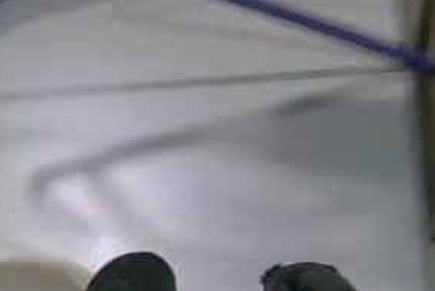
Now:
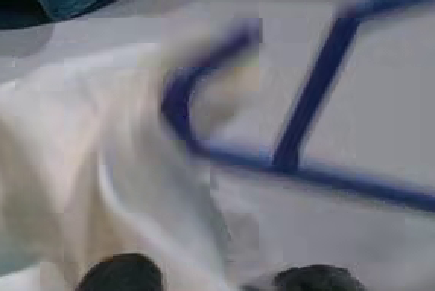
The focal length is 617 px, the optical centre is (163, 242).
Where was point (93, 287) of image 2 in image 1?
on the gripper
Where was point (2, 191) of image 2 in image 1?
out of view
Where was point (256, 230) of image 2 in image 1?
out of view
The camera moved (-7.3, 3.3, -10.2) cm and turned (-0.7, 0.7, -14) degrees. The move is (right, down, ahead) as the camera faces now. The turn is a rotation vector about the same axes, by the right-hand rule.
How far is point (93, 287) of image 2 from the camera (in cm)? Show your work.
Same point in image 1: it moves with the camera, so can't triangulate
Depth by eye ≈ 8.6 cm
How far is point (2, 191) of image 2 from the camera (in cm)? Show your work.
Same point in image 1: out of view, so can't triangulate
Depth by eye ≈ 20.0 cm
